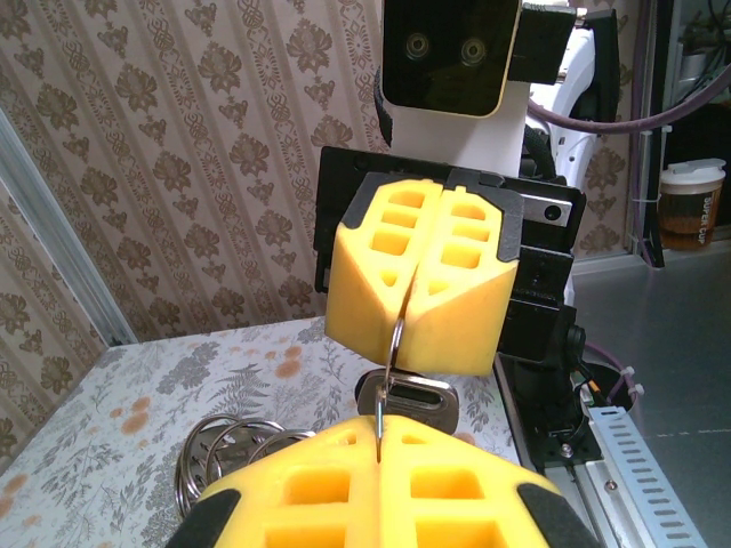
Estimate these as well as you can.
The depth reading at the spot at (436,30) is 138 millimeters.
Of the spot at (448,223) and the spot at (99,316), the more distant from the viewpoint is the spot at (99,316).
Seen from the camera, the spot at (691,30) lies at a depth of 632 millimeters.
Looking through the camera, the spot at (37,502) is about 571 millimeters away.
